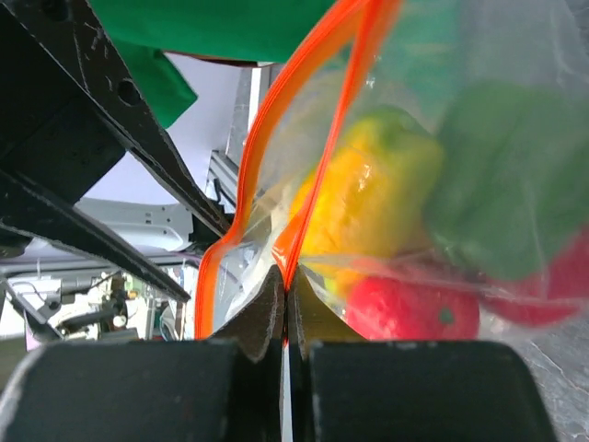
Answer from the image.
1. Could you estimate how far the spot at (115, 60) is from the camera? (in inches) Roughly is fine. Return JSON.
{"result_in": 5}
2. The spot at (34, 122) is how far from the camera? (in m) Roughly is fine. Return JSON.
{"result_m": 0.14}
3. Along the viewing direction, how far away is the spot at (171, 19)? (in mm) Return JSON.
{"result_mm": 312}
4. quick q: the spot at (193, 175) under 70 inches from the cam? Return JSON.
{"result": true}
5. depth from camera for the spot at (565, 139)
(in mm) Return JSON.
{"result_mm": 248}
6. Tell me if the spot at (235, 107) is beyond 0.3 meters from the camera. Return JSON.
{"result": true}
